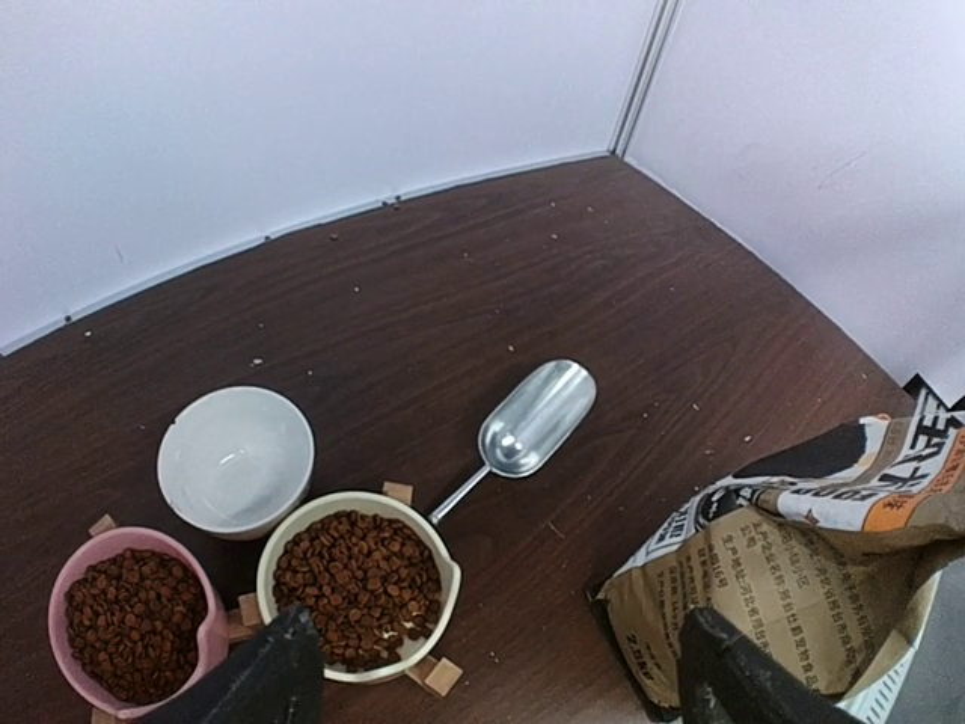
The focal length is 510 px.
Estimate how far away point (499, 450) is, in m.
0.40
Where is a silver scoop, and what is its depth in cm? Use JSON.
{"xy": [531, 423], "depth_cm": 40.9}
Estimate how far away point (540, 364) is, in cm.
51.1
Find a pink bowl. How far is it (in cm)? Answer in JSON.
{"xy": [109, 543], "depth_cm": 26.6}
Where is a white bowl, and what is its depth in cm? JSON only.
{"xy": [235, 456], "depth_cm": 35.6}
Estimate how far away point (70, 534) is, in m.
0.30
